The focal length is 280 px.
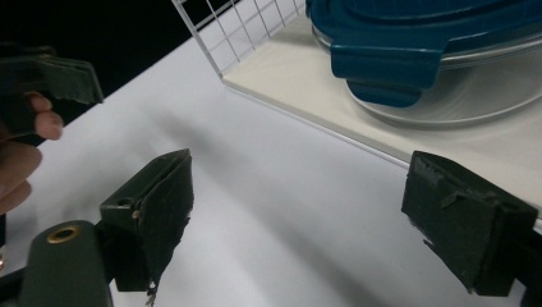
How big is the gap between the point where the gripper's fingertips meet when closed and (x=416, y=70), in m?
0.065

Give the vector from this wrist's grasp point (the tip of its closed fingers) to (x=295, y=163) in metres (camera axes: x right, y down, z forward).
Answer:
(0.010, 0.001, 0.095)

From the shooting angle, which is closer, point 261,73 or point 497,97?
point 497,97

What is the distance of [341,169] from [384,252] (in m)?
0.061

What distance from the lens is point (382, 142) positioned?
0.176m

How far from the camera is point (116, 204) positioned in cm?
6.2

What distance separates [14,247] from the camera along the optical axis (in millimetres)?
268

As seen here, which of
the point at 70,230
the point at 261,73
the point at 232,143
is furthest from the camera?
the point at 261,73

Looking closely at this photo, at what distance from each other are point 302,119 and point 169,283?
155mm

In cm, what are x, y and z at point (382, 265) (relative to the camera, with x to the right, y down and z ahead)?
(5.7, 5.7, 14.1)

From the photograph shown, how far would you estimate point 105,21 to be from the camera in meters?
0.451

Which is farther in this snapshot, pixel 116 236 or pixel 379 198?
pixel 379 198

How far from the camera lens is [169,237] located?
0.249 ft

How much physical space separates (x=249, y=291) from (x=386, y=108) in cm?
14.1

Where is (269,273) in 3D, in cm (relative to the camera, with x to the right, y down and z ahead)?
(-0.1, 6.9, 16.0)

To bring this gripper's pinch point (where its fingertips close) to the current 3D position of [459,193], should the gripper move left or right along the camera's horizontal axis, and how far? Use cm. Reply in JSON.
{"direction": "right", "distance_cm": 3.8}

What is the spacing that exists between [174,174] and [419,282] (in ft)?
0.406

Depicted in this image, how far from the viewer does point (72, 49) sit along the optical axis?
0.450 metres

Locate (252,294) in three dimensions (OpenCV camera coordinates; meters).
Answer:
(-0.010, 0.080, 0.156)

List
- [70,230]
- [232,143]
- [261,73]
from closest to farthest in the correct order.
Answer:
[70,230], [232,143], [261,73]

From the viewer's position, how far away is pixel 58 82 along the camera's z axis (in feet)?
0.564

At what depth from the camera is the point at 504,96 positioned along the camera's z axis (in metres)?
0.160

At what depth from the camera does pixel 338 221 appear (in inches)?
6.52

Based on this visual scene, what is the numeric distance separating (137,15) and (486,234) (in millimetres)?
554

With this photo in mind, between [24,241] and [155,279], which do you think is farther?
[24,241]

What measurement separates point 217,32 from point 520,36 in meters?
0.422

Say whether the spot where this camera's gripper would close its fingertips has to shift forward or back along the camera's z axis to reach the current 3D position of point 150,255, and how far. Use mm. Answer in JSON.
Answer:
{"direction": "back", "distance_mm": 46}
